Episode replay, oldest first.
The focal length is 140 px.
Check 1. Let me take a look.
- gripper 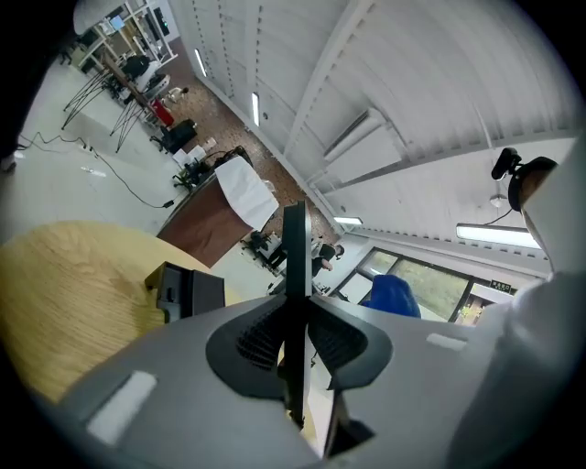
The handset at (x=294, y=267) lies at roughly 11.1 centimetres from the camera.
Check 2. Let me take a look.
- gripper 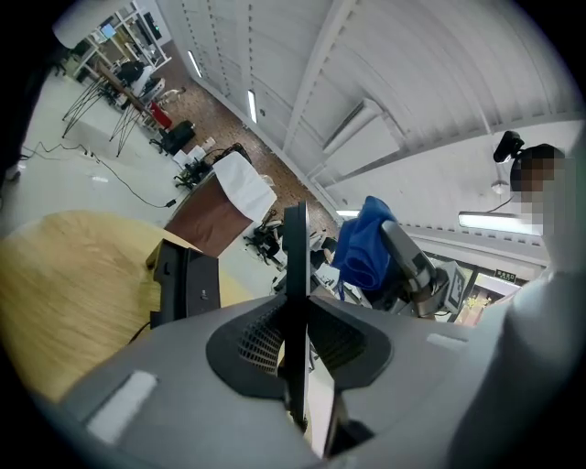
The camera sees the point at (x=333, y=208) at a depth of 467.0 centimetres.
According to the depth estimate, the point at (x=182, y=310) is 15.0 centimetres from the camera.
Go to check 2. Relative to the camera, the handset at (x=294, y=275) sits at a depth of 10.4 centimetres.
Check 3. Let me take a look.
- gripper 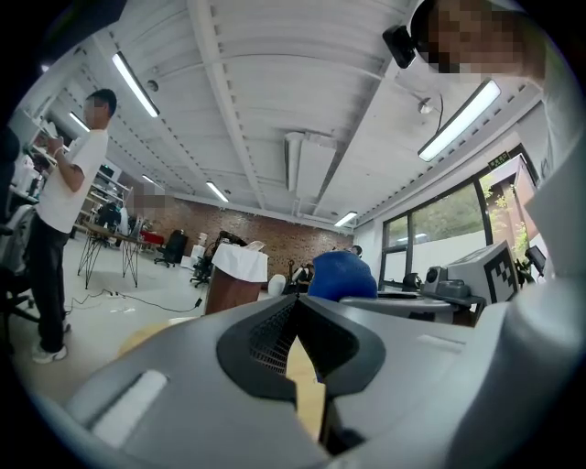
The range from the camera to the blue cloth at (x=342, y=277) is 12.5 centimetres.
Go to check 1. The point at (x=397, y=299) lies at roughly 10.9 centimetres from the camera.
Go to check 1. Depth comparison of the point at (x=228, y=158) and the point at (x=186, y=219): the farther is the point at (x=228, y=158).
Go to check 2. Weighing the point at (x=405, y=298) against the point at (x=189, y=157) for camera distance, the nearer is the point at (x=405, y=298).
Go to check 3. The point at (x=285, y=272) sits 425.6 centimetres from the camera.
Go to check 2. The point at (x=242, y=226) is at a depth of 89.8 centimetres.
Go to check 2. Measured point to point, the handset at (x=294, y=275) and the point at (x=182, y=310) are 18.8 centimetres apart.
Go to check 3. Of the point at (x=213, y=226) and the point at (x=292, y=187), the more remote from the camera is the point at (x=213, y=226).
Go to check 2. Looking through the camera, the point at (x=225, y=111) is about 357.6 centimetres away.
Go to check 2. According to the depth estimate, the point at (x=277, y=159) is 417.8 centimetres from the camera.
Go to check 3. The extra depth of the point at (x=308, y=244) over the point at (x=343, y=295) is 453.5 centimetres.
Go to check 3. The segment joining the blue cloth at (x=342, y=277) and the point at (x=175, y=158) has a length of 474.9 centimetres.
